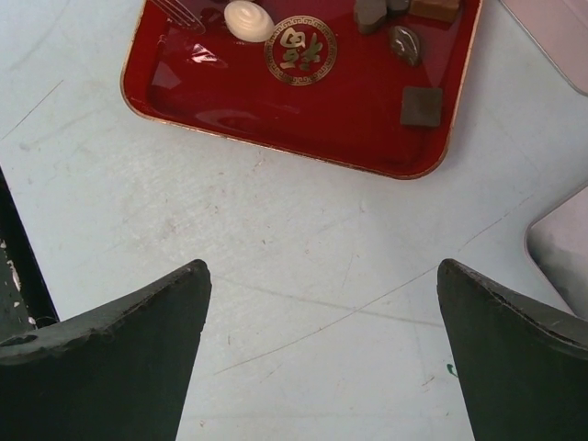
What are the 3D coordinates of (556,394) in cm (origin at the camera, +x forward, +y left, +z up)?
(6.9, -4.8, -3.2)

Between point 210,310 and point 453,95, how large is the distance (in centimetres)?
23.3

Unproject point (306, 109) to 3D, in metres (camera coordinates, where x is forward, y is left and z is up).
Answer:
(0.296, -0.010, 0.083)

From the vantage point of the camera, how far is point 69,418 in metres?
0.072

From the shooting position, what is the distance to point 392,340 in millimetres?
277

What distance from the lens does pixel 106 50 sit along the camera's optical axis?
0.325 meters

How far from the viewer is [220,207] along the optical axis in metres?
0.302

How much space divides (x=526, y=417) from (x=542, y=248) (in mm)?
228

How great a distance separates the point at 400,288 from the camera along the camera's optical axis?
0.916ft

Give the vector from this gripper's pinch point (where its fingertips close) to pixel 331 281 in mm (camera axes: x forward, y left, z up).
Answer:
(137, -17, -26)

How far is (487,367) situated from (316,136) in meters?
0.221

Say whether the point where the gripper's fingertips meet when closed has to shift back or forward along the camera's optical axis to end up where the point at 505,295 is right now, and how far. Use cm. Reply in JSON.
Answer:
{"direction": "back", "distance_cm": 4.8}

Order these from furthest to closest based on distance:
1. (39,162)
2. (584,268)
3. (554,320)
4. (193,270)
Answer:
(39,162) > (584,268) > (193,270) > (554,320)

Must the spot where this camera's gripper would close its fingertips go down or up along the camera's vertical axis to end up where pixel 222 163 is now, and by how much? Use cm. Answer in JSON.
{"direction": "up", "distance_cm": 6.1}

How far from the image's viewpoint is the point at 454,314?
12.6cm

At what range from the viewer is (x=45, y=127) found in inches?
12.85

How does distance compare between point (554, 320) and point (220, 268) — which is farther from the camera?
point (220, 268)

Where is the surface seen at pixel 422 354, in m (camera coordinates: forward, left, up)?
(0.274, -0.091, -0.095)

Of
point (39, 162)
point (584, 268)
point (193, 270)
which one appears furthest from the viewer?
point (39, 162)

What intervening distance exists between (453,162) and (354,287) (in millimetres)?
116

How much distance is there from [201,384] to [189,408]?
19 mm

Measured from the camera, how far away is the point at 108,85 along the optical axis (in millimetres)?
322

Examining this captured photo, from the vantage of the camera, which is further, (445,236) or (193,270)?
(445,236)

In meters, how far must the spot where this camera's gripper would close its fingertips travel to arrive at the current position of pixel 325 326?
0.148

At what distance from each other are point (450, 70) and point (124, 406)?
0.285 metres

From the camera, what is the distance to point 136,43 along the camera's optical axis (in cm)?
30.7

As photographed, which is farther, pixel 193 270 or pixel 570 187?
pixel 570 187
